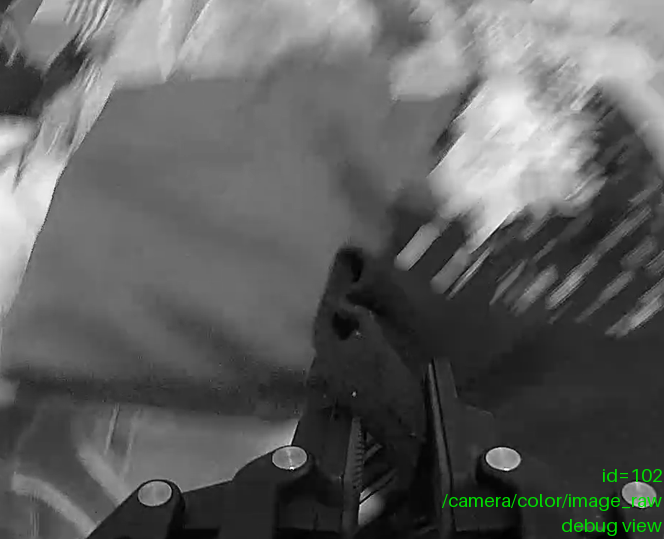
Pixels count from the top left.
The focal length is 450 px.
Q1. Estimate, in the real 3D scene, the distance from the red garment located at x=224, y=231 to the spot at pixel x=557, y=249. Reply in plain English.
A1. The 3D distance between the red garment located at x=224, y=231 and the spot at pixel x=557, y=249 comes to 179 millimeters.

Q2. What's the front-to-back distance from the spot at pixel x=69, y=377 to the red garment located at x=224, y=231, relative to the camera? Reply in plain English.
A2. The red garment located at x=224, y=231 sits deeper in the scene than the spot at pixel x=69, y=377, by 41 millimeters.

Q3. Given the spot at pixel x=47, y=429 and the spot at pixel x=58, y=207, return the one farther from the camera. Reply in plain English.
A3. Between the spot at pixel x=47, y=429 and the spot at pixel x=58, y=207, the one lying at greater depth is the spot at pixel x=58, y=207.

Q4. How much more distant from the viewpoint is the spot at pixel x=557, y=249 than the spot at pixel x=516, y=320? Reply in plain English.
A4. The range offset of the spot at pixel x=557, y=249 beyond the spot at pixel x=516, y=320 is 32 millimeters.

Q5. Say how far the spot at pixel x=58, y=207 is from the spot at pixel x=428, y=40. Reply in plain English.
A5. Going straight from the spot at pixel x=58, y=207 to the spot at pixel x=428, y=40 covers 379 millimeters.

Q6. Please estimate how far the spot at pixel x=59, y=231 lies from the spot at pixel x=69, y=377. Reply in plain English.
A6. Measured point to point, the spot at pixel x=59, y=231 and the spot at pixel x=69, y=377 are 79 millimeters apart.

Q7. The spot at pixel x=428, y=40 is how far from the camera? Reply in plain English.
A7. Relative to the camera, the spot at pixel x=428, y=40 sits at a depth of 411 millimeters.

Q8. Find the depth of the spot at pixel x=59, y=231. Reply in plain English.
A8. The distance from the camera to the spot at pixel x=59, y=231 is 208 millimeters.

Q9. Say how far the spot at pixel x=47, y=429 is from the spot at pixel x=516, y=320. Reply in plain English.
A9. The straight-line distance between the spot at pixel x=47, y=429 and the spot at pixel x=516, y=320 is 233 millimeters.

